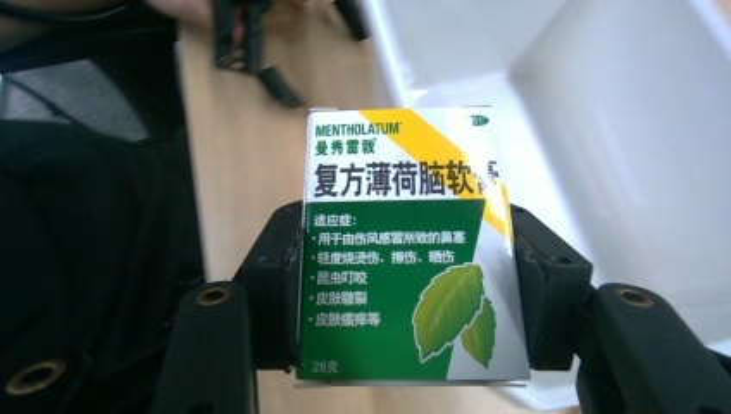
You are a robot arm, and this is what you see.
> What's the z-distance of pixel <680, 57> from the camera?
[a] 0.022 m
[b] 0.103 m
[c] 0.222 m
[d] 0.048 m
c
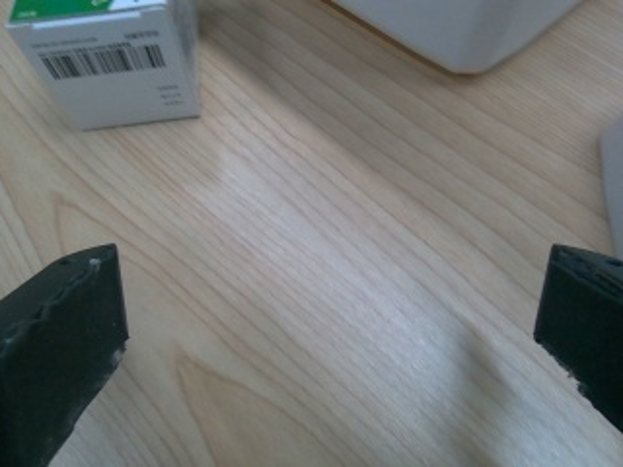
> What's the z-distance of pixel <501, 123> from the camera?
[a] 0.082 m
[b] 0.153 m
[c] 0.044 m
b
